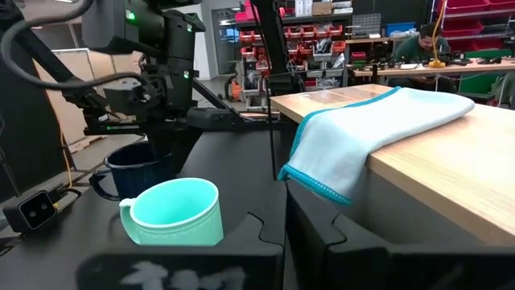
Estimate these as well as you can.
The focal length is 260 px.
how far sideways is the turquoise cup from the tool tip
Answer: 9.5 centimetres to the left
The navy mug is to the right of the end effector, true? True or false?
Answer: false
Along the line the hand is pointing, how far ahead of the fingertips does the navy mug lie?
Answer: 22.8 centimetres
How far forward until the jaws are level with the turquoise cup?
Answer: 15.9 centimetres
Gripper-frame vertical error to the turquoise cup?
Answer: 11.4 centimetres down
